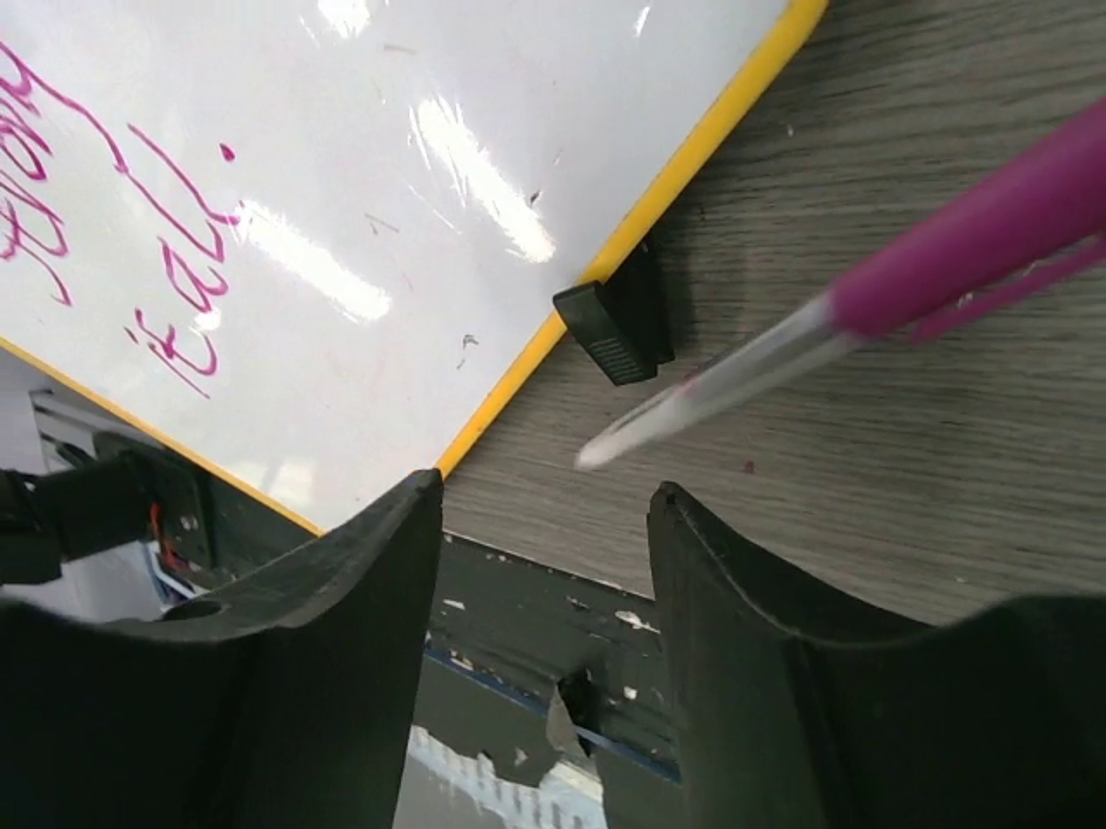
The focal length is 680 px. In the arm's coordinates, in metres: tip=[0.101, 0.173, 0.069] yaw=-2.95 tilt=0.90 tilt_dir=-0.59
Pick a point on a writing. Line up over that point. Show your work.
Writing: at (190, 246)
Where the gripper would land: (685, 432)
Gap right in the image ≈ -0.126 m
Gap up in the image ≈ 0.050 m
Image right, in the arm's axes = (cos(yaw), sin(yaw)) = (cos(-2.95), sin(-2.95)) = (-0.982, -0.190)
Image up, in the arm's axes = (-sin(yaw), cos(yaw)) = (0.190, -0.982)
Move = gap right * image right + gap up * image up = -0.126 * (-0.982, -0.190) + 0.050 * (0.190, -0.982) = (0.133, -0.025) m
Target = tip + move = (0.101, 0.173) + (0.133, -0.025) = (0.234, 0.148) m
Length of the move = sqrt(0.133^2 + (-0.025)^2) = 0.135 m
Lined up before the move (within 0.02 m)? 0.135 >= 0.02, so no
